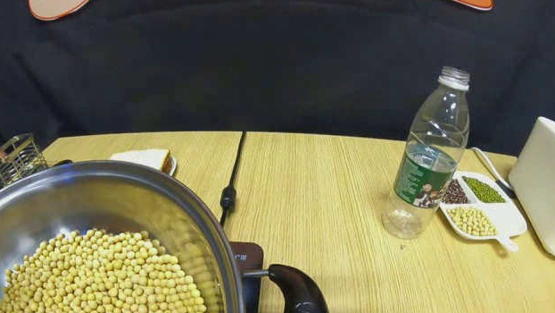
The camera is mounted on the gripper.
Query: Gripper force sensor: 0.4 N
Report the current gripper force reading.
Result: 0.4 N
Query: So how far away from us is the bottle at (431, 156) in this picture in mm? Answer in a sentence.
Result: The camera is 252 mm from the bottle at (431, 156).
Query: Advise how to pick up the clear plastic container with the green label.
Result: Grip it gently around the middle and keep it upright, since thin plastic can dent or tip over.
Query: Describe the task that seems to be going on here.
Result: It looks like dried beans or similar foods are being sorted, moved or prepared for cooking.
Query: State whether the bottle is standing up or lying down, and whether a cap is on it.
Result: The bottle is standing upright with no cap on it.
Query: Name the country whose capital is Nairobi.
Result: Kenya
